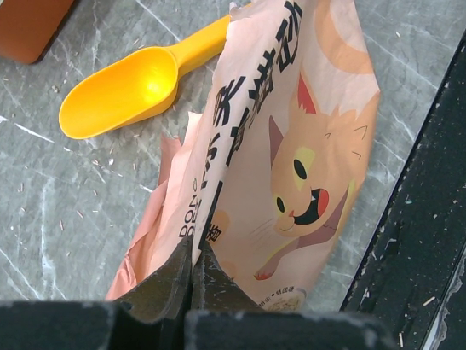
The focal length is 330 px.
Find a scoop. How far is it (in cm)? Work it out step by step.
Pixel: (133, 90)
Edge pixels: (59, 117), (212, 57)
Span in pixels = √((212 − 59)² + (117 − 57)²) = 164 px
True span ≈ 15.7 cm
Distance = focal length × true span ÷ span in pixels = 330 × 15.7 ÷ 164 = 31.6 cm
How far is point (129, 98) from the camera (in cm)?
32.3
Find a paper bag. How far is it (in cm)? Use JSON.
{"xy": [264, 181], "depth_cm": 17.0}
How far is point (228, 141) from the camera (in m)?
0.129
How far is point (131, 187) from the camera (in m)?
0.333
